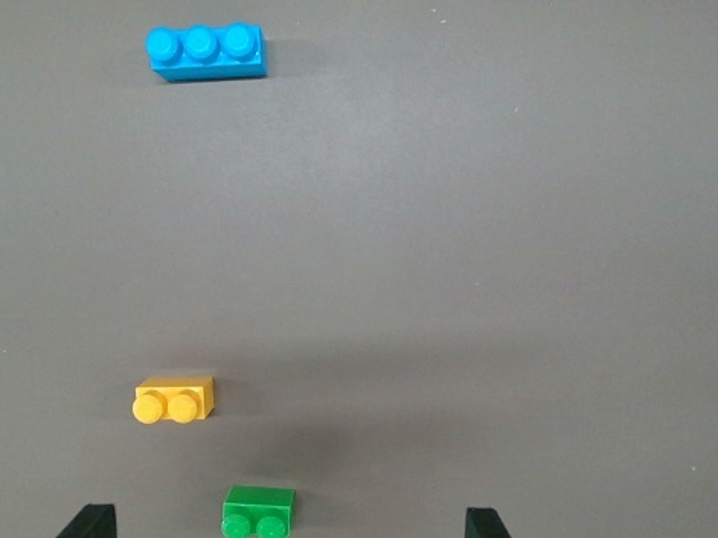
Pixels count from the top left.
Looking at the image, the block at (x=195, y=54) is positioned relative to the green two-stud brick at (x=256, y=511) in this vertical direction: up.
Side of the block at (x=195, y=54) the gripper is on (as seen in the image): right
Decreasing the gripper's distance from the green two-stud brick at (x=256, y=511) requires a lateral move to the left.
